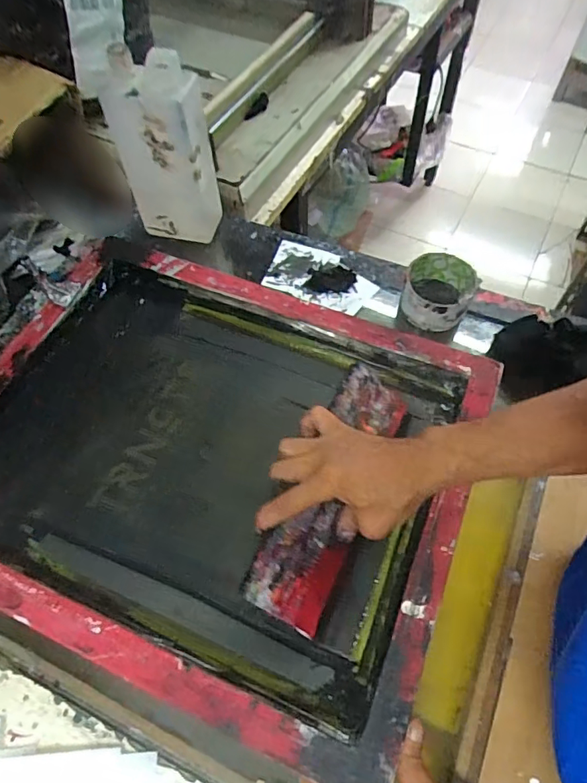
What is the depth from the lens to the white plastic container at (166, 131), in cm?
58.0
